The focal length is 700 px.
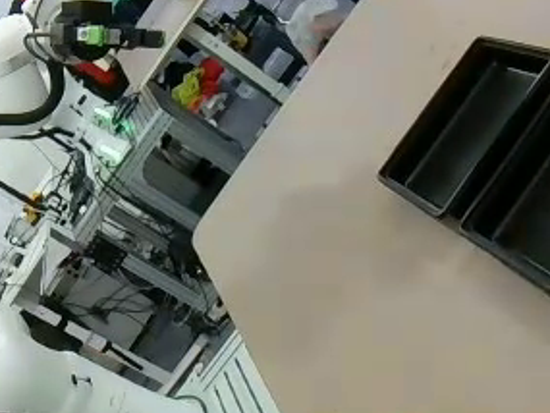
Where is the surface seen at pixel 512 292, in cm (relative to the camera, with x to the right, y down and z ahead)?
(18.7, 6.5, 52.8)

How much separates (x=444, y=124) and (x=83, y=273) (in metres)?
2.599

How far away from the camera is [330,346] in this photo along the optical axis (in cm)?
68.3

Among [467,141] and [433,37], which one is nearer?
[467,141]

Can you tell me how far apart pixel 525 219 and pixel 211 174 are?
262.5cm

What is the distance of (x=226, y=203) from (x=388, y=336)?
20.69 inches

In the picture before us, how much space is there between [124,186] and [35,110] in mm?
1582

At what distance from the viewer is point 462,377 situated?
1.707 ft

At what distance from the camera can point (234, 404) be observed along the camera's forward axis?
3.391 ft

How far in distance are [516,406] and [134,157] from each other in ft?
7.061

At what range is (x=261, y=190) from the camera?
103.2 centimetres

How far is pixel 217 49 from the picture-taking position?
2527mm

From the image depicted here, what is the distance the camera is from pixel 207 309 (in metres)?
2.737

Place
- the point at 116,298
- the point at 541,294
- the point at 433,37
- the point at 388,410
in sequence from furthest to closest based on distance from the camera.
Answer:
the point at 116,298 → the point at 433,37 → the point at 388,410 → the point at 541,294

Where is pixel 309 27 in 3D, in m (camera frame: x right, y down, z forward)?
(0.126, -0.624, 2.399)

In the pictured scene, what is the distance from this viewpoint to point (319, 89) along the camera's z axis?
1.057 meters

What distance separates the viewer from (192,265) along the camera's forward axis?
298.8cm

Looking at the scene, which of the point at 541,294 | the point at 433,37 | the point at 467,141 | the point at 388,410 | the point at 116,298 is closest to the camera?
the point at 541,294

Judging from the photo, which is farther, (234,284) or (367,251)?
(234,284)

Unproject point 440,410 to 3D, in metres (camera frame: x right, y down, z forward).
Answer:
(0.131, 0.155, 0.518)

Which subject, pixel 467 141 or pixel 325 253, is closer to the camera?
pixel 467 141

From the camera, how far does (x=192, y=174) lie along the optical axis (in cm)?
308.5

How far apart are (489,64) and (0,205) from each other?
94.29 inches
